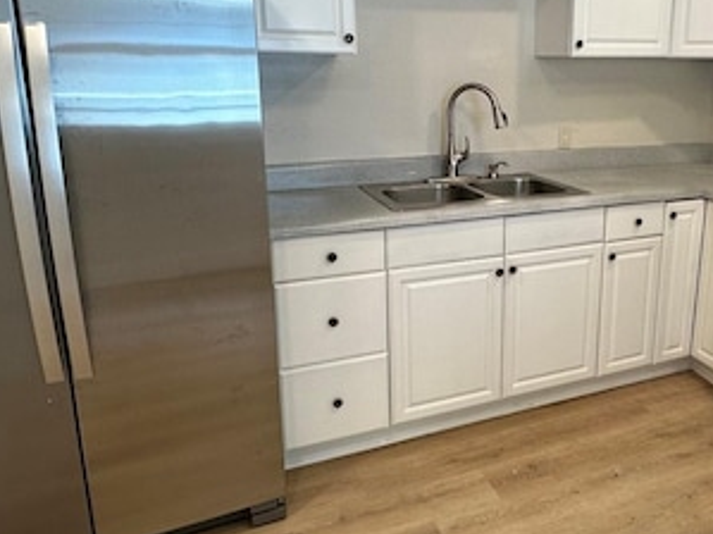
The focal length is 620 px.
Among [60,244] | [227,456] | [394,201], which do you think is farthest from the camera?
[394,201]

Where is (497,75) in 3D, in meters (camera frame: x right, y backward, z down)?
(0.66, -2.75, -0.89)

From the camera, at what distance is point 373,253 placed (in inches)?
85.8

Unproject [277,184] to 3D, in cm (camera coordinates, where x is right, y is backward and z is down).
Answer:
(-29, -262, -35)

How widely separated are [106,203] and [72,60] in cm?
35

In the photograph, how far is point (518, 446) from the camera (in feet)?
7.83

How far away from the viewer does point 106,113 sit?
166 cm

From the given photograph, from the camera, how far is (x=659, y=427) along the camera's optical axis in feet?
7.83

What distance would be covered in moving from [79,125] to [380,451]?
1.53m

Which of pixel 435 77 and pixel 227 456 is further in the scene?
pixel 435 77

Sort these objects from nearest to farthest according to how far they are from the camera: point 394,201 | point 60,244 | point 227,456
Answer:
1. point 60,244
2. point 227,456
3. point 394,201

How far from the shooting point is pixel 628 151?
298 cm

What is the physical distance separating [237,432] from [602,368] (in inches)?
59.3

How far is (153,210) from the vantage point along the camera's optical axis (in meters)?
1.75

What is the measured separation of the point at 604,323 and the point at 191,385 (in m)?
1.61

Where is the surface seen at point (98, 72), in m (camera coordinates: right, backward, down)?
(-0.60, -1.63, -0.48)

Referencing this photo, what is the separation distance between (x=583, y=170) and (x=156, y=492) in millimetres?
2213

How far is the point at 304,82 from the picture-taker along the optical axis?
255 centimetres

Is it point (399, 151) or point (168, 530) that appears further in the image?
point (399, 151)

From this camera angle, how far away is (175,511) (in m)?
2.05

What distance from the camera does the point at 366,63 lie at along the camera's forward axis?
2.59m

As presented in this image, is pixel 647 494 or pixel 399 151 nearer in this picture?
pixel 647 494

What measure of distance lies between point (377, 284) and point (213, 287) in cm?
59
